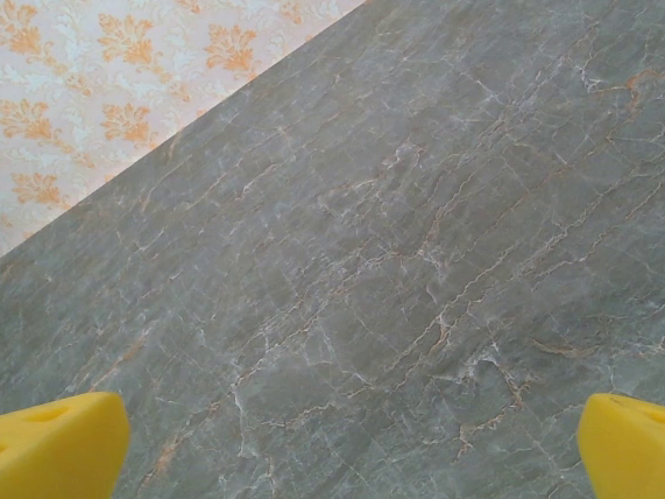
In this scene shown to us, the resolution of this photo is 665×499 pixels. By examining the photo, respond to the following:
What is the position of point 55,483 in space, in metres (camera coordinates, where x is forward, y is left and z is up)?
(0.075, 0.045, -0.038)

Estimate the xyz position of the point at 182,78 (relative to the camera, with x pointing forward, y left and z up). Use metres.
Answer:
(0.468, 0.154, 0.175)

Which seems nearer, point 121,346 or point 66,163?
point 121,346

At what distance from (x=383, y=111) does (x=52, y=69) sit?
32.6 centimetres

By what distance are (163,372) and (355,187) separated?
191 millimetres

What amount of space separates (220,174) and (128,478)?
0.816 feet

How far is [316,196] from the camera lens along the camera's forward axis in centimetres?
33.8

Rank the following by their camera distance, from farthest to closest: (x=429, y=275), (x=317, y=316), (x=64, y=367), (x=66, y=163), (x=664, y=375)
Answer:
(x=66, y=163) > (x=64, y=367) > (x=317, y=316) > (x=429, y=275) > (x=664, y=375)

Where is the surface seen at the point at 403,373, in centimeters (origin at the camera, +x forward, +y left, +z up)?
(23.7, -3.7, -6.5)

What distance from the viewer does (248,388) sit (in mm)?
284

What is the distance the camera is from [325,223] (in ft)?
1.046

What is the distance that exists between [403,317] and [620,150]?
0.145 meters

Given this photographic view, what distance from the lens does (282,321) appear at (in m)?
0.296

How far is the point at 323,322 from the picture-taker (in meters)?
0.279

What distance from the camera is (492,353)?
218 millimetres

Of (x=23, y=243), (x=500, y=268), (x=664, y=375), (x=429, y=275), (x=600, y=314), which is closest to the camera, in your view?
(x=664, y=375)

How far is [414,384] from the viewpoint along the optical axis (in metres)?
0.231

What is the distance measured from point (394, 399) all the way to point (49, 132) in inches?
18.16

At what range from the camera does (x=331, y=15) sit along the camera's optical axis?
0.445m

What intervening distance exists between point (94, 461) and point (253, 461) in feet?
0.623

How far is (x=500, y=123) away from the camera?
28.2 cm

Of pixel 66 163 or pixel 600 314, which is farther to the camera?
pixel 66 163

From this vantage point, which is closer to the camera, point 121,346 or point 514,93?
point 514,93
